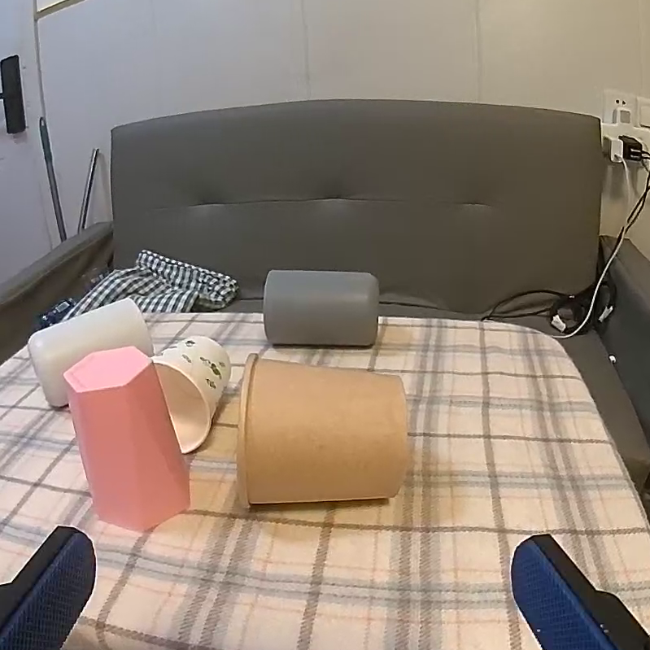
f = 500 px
If we want the brown paper cup seen at 321,434 and the pink cup seen at 136,472 less likely to touch, which way should the pink cup seen at 136,472 be nudged sideways in the picture, right or left?
Options: right | left
left
Does a push to the left in the image carry the brown paper cup seen at 321,434 toward or away from the pink cup seen at 136,472?
Options: toward | away from
toward
